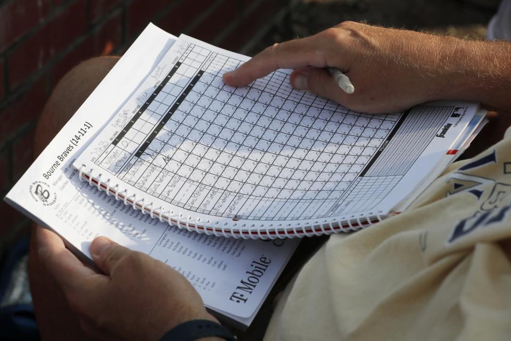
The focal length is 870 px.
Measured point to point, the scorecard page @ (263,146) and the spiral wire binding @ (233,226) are 3 in apart.
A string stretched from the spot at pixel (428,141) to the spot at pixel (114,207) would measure 11 in.
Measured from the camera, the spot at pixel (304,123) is 30 in away.
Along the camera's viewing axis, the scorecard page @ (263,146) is 29 in out.
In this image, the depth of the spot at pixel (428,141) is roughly 29 in.
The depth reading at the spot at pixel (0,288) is 40 in.
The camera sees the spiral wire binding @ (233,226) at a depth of 27 in.
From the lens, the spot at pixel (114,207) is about 28 in away.
